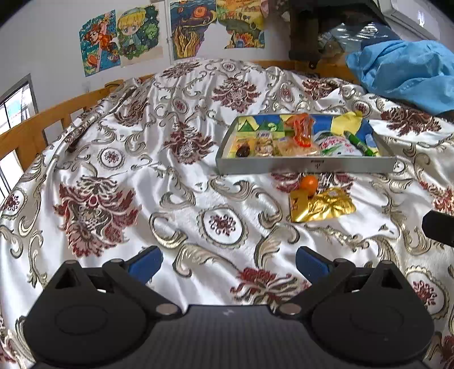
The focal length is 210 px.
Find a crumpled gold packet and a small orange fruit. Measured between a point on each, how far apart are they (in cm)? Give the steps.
Crumpled gold packet: pixel (322, 204), depth ≈ 28.3 cm
Small orange fruit: pixel (309, 182), depth ≈ 30.7 cm
Difference across the image ≈ 3.5 cm
Depth difference = 30.7 − 28.3 = 2.4 cm
Distance = √(difference across the image² + depth difference²) = √(3.5² + 2.4²) = 4.2 cm
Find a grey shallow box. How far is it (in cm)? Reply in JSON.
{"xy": [305, 166], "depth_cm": 35.0}
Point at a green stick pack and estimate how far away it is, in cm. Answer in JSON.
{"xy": [360, 144], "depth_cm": 35.5}
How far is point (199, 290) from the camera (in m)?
0.183
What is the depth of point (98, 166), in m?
0.356
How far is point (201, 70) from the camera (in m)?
0.697
